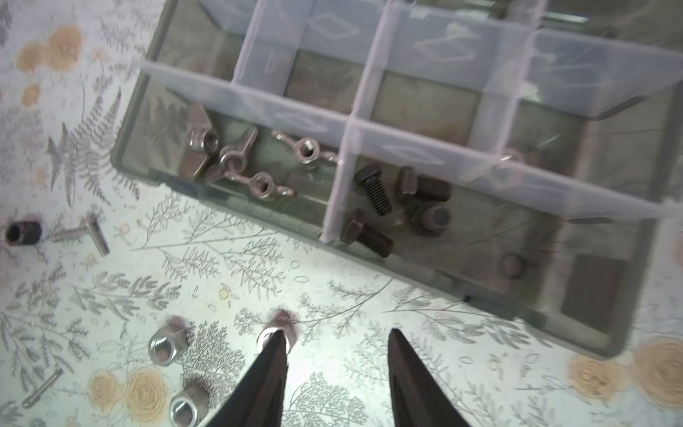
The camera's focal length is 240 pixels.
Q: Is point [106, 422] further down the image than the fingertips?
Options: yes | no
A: yes
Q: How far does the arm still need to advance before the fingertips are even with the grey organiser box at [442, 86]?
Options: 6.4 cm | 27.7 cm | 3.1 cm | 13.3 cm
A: 13.3 cm
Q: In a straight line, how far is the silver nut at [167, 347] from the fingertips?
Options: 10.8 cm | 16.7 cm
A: 16.7 cm
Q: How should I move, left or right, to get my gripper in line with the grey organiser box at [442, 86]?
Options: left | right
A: right
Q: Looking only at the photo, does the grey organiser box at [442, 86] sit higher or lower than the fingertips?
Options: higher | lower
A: higher
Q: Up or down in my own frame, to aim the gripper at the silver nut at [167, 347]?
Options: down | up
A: down
